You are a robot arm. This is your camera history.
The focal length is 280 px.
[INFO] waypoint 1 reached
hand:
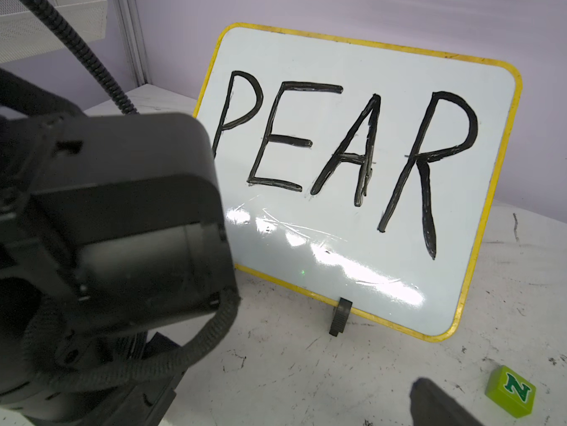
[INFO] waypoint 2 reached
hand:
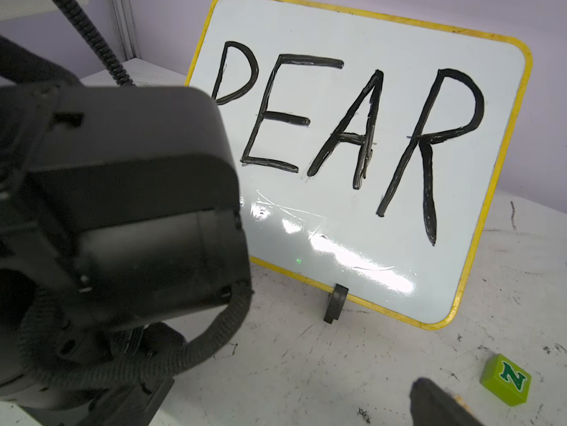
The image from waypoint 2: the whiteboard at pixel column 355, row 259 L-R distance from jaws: Right by 8.2 cm
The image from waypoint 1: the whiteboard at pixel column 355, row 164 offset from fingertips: Right by 8.9 cm / up by 1.3 cm / forward by 25.2 cm
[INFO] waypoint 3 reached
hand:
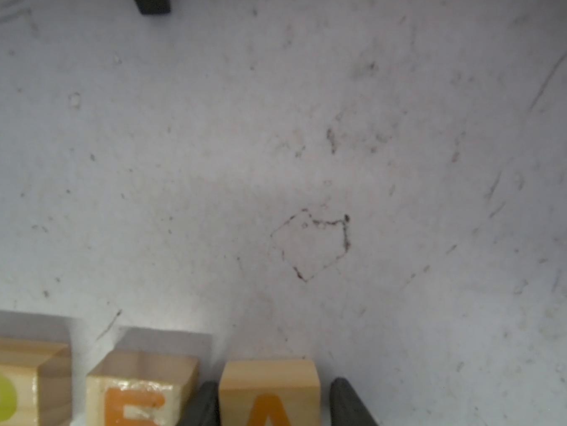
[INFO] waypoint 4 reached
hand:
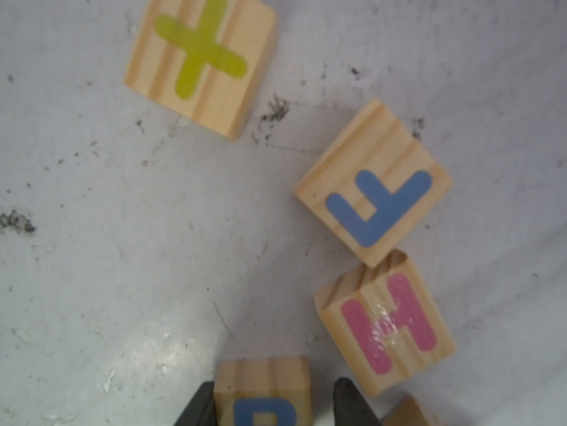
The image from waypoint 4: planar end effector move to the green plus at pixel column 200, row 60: Left by 1.9 cm / up by 9.2 cm
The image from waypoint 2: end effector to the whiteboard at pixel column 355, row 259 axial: 18.6 cm
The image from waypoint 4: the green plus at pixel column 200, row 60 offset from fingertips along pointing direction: 1.6 cm
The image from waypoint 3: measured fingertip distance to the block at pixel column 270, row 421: 1.1 cm
